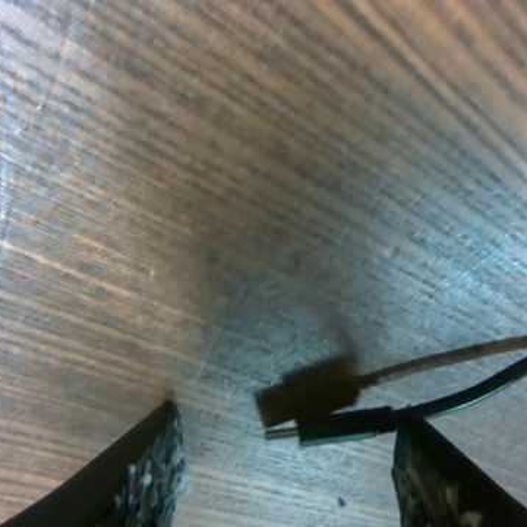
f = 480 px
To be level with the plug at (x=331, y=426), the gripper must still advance 0.7 centimeters.
